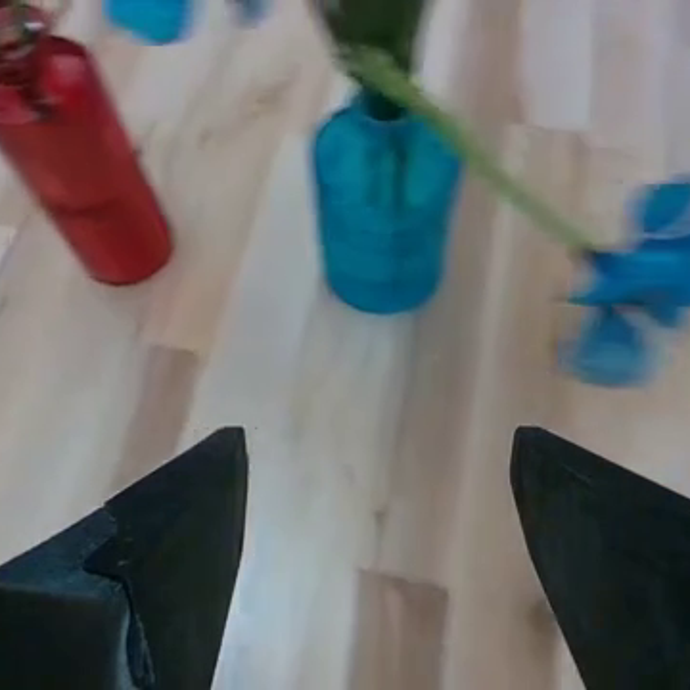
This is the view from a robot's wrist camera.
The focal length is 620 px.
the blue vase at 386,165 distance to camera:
23.7 centimetres.
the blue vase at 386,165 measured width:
5.8 centimetres.
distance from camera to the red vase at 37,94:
23.6 centimetres.
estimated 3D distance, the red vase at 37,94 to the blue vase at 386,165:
13.6 centimetres.
